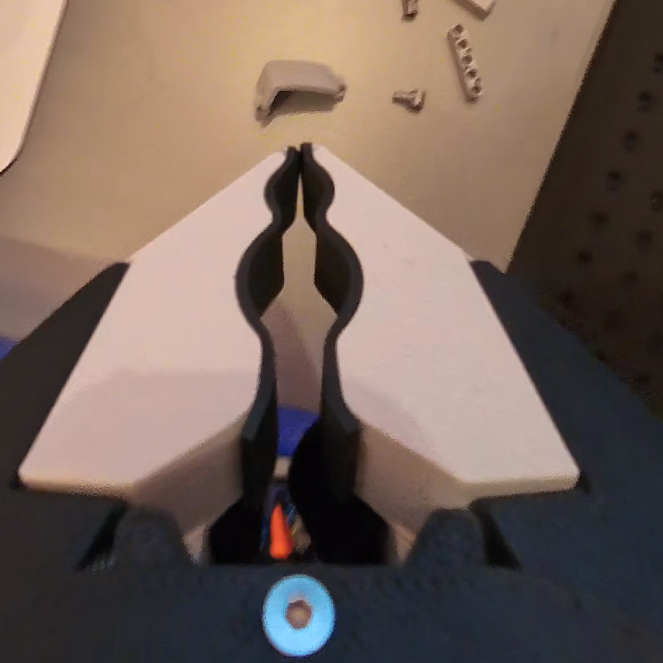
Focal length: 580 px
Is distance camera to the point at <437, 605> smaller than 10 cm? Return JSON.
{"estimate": true}
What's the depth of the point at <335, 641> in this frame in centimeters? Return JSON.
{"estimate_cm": 5.5}
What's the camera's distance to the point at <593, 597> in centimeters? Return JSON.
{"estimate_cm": 6.2}
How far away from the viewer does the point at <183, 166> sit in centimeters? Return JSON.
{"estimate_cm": 27.8}
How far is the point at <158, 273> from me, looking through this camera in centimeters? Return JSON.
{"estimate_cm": 9.2}
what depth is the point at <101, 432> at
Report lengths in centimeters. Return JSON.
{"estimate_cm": 7.1}
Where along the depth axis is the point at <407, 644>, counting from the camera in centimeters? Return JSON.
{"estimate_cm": 5.4}
